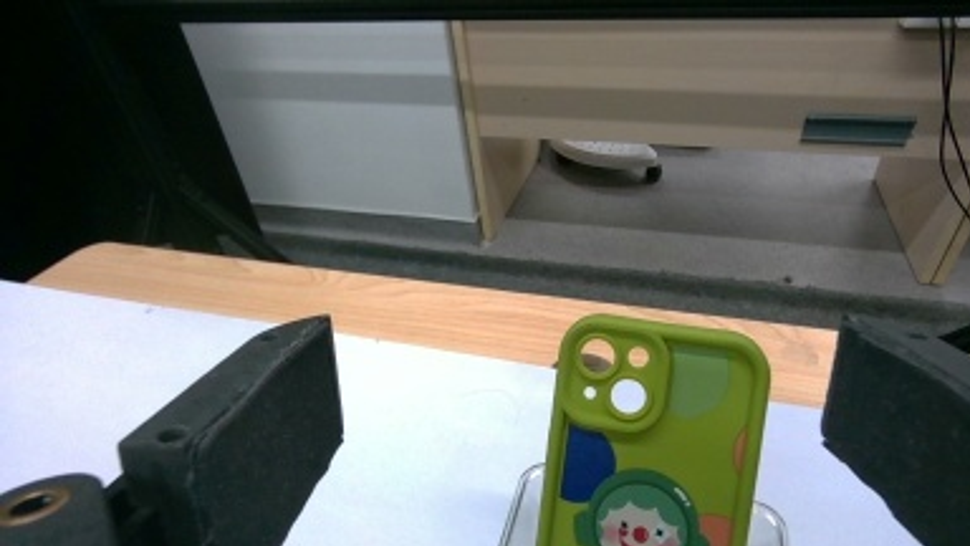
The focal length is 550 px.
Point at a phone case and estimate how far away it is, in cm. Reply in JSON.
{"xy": [650, 466], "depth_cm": 20.3}
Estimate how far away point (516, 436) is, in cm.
32.8
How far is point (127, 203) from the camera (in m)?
1.40
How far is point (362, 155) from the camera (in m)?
1.55
